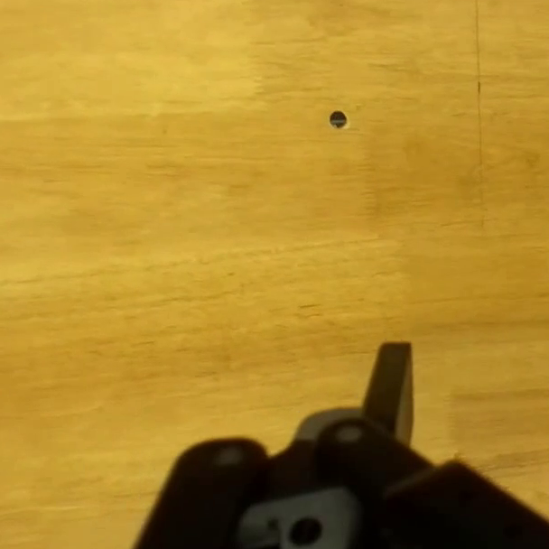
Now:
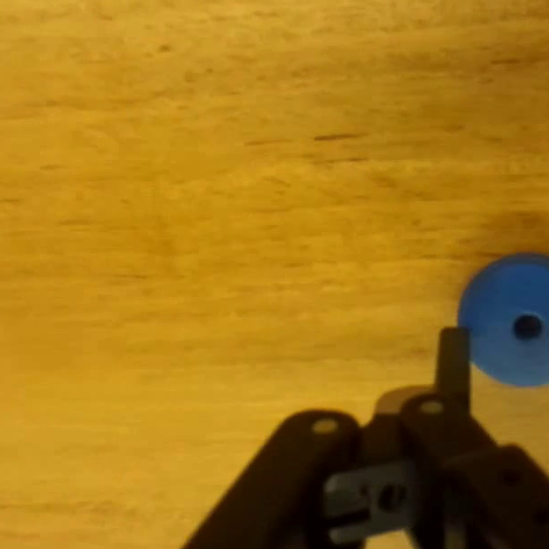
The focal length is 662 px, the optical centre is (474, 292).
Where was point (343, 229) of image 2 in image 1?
[314, 344]
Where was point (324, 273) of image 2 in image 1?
[305, 364]
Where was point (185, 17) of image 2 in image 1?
[241, 260]
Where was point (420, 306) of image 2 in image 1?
[350, 375]
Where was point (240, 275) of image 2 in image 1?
[264, 368]
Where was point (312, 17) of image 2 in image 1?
[299, 258]
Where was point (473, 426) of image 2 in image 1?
on the gripper
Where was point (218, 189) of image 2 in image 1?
[254, 330]
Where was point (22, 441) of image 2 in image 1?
[142, 460]
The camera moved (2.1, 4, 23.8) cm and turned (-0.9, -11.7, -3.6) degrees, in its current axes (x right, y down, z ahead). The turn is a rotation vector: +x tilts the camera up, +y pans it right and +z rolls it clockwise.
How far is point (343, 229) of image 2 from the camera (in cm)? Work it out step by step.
Match in image 1: (314, 344)
Lens distortion: small
Corrected for the turn = (314, 344) rotated by (0.9, 11.7, 3.6) degrees = (450, 327)
Shift in x = 450 - 343 = 107 px
Pixels from centre = 450 - 474 = -24 px
Depth = (focal length · move right - pixels from centre · move ahead) / shift = (662 · 2.1 - (-24) · 23.8) / 107 = (1390.2 - (-571.2)) / 107 = 1961.4 / 107 = 18.3 cm
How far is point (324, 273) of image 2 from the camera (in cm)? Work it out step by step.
Match in image 1: (305, 364)
Lens distortion: small
Corrected for the turn = (305, 364) rotated by (0.9, 11.7, 3.6) degrees = (440, 345)
Shift in x = 440 - 324 = 116 px
Pixels from centre = 440 - 474 = -34 px
Depth = (focal length · move right - pixels from centre · move ahead) / shift = (662 · 2.1 - (-34) · 23.8) / 116 = (1390.2 - (-809.2)) / 116 = 2199.4 / 116 = 19.0 cm
